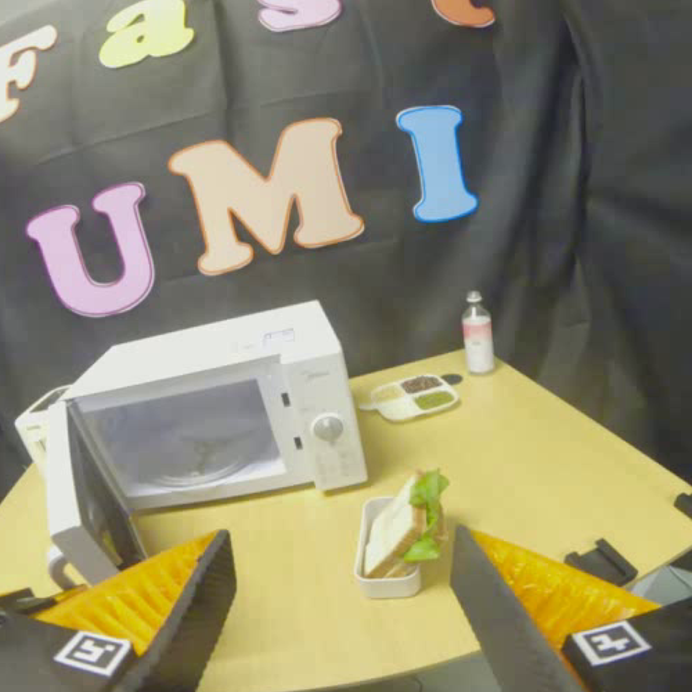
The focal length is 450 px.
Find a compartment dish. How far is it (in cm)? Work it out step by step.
Pixel: (418, 397)
Edges: (371, 408), (455, 387)
Size in pixels = √((455 - 371)² + (408 - 387)²) = 87 px
Actual size ≈ 17.4 cm
Depth = focal length × actual size / size in pixels = 450 × 17.4 / 87 = 90.0 cm
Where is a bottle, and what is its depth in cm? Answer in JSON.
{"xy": [476, 332], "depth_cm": 87.1}
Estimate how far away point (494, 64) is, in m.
0.777
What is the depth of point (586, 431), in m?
0.642
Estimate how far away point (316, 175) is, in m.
0.831
